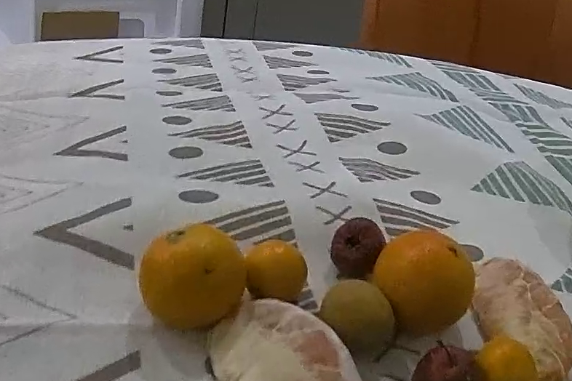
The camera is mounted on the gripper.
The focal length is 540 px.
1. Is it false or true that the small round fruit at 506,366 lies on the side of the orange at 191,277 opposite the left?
true
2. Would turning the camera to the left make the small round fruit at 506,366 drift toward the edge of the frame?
yes
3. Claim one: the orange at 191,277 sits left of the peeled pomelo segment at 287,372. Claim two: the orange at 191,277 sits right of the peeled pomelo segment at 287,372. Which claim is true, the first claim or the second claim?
the first claim
